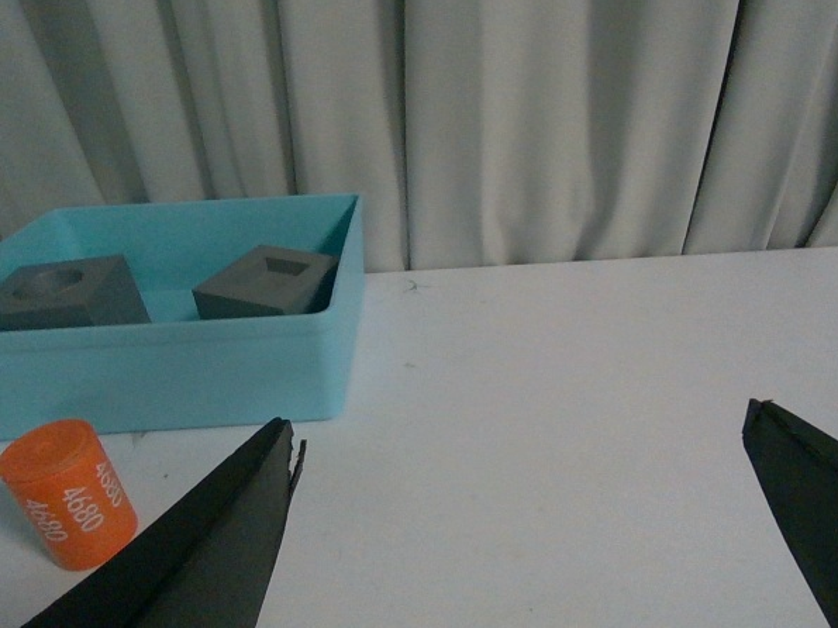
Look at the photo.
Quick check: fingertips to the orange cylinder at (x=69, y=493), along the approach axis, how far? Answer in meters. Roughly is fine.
about 0.14 meters
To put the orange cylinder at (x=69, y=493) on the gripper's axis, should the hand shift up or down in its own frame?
down
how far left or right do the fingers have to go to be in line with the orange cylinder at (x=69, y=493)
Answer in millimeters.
left 221 millimeters
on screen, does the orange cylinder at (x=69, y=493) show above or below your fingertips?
below
